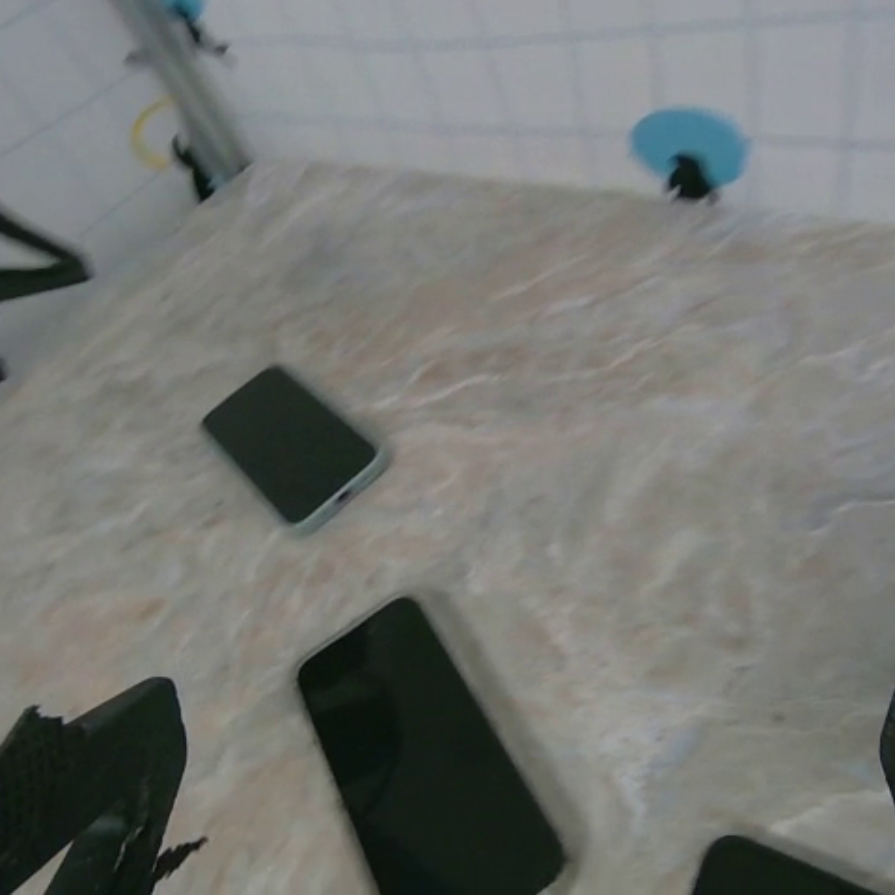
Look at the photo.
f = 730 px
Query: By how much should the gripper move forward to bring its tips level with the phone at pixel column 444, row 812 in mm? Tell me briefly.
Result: Approximately 122 mm.
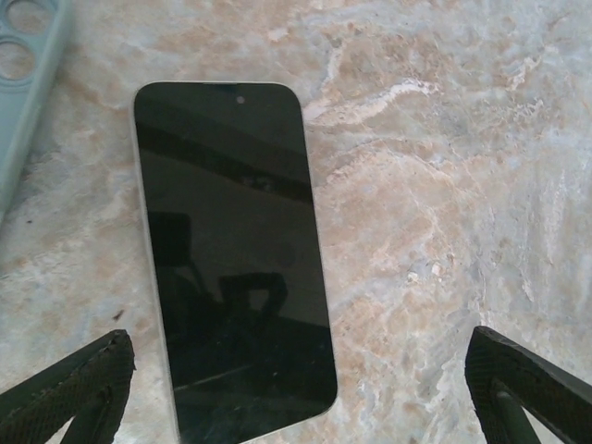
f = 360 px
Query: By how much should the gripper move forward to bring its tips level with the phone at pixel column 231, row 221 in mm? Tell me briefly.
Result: Approximately 61 mm.
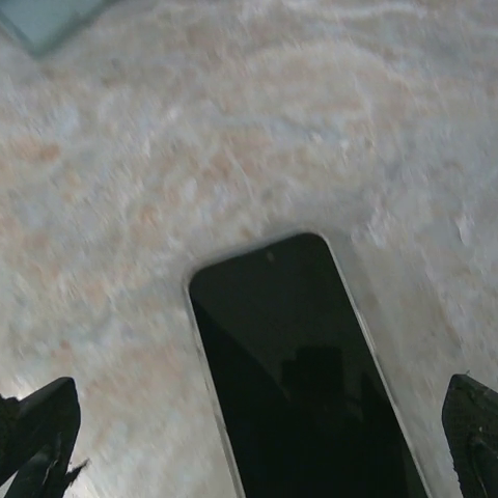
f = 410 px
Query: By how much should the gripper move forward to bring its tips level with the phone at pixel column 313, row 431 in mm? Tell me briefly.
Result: Approximately 48 mm.
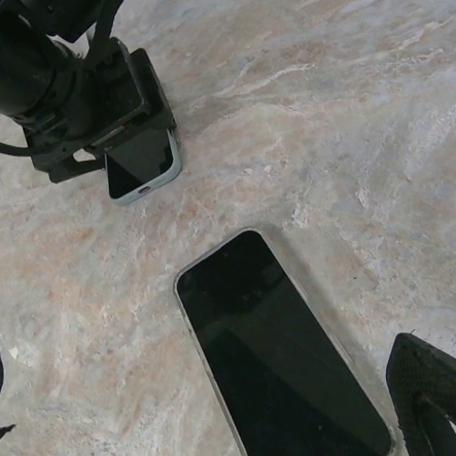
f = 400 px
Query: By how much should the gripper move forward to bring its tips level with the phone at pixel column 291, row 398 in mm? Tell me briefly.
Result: Approximately 77 mm.
